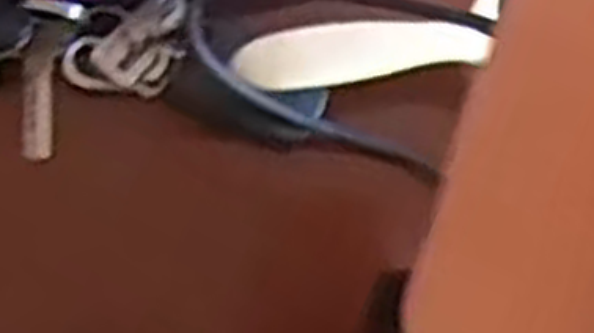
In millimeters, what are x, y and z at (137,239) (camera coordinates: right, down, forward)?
(-83, 38, 645)

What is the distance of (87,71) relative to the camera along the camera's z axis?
17.57 inches

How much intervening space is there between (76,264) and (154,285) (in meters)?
0.042

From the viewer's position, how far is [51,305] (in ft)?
2.086

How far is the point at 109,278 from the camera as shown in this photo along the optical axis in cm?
64.3

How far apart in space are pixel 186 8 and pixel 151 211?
8.28 inches

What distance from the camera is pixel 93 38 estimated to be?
44.8cm

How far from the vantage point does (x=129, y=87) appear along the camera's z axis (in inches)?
17.73

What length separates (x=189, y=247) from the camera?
645 mm

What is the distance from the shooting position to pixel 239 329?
655 mm

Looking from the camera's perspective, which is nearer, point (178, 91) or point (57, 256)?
point (178, 91)

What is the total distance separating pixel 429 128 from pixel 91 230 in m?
0.234

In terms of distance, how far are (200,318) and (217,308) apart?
0.42 inches

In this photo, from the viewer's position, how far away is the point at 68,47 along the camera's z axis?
0.447 m

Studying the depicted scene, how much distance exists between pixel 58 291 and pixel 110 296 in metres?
0.027

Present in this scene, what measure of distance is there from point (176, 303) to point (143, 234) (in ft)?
0.132

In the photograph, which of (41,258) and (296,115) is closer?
(296,115)

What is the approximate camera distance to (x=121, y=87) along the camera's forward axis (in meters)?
0.450

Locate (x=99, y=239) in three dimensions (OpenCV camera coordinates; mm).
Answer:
(-103, 38, 641)

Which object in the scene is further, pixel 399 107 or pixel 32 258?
pixel 32 258

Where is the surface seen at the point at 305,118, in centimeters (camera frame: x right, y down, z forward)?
(0.3, -1.8, 45.1)
